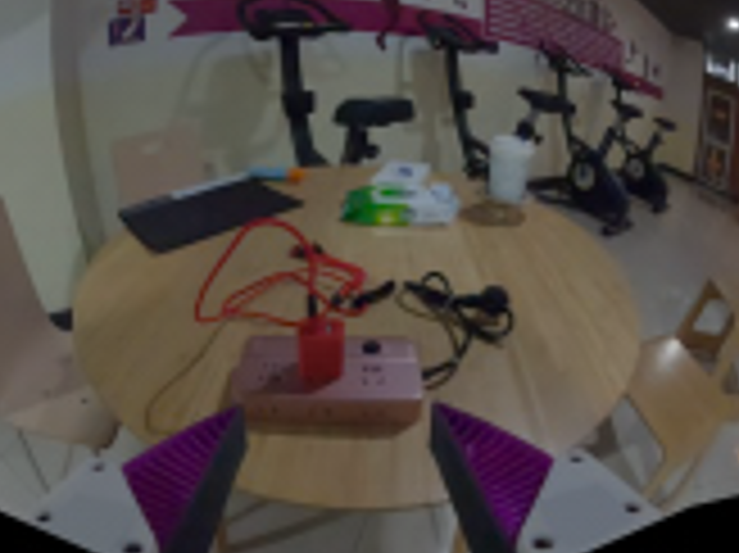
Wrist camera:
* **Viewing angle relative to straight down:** 59 degrees
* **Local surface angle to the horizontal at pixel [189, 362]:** 0 degrees
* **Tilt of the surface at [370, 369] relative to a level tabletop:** 1 degree
